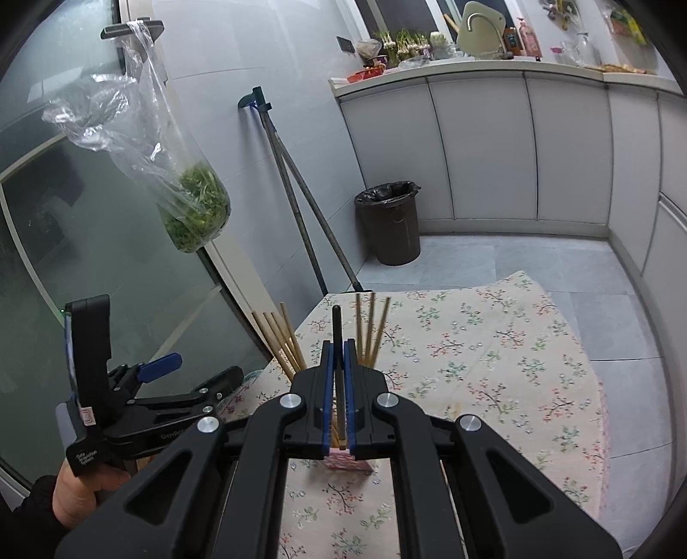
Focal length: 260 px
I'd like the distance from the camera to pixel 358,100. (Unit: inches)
Approximately 36.9 in.
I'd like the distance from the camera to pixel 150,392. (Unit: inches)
Approximately 12.1 in.
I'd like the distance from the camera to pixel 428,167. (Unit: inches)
Approximately 39.9 in.
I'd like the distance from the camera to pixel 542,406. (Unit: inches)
Approximately 10.1 in.
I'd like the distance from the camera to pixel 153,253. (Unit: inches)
Approximately 13.5 in.
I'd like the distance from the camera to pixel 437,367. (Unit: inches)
Approximately 15.1 in.
